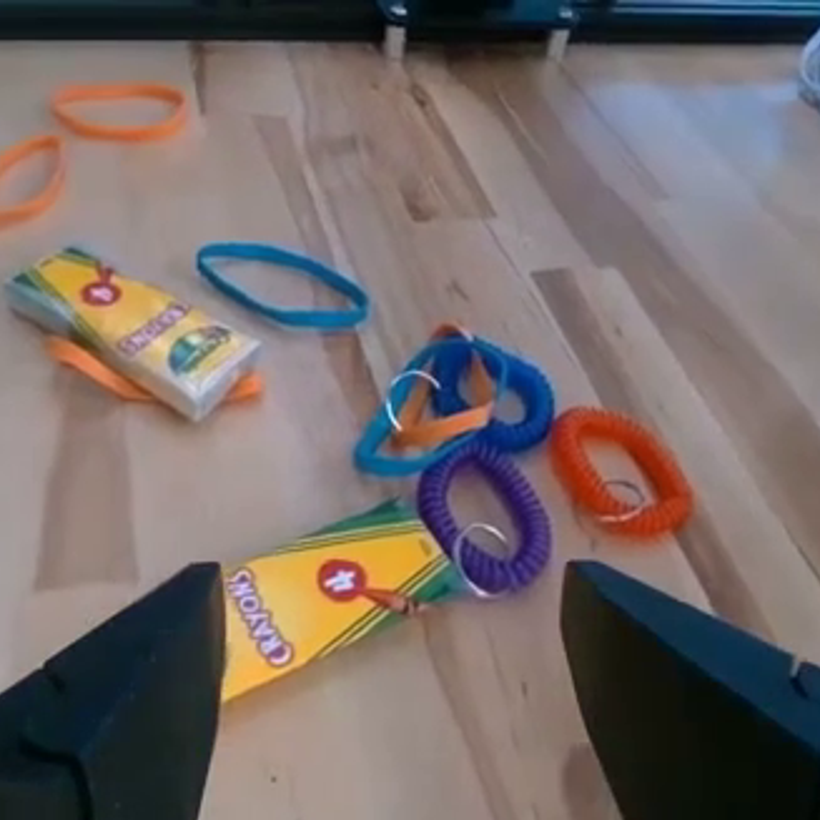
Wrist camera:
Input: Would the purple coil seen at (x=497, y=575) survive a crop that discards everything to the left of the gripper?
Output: yes
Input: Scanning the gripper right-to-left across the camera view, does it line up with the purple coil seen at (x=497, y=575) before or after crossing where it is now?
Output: before
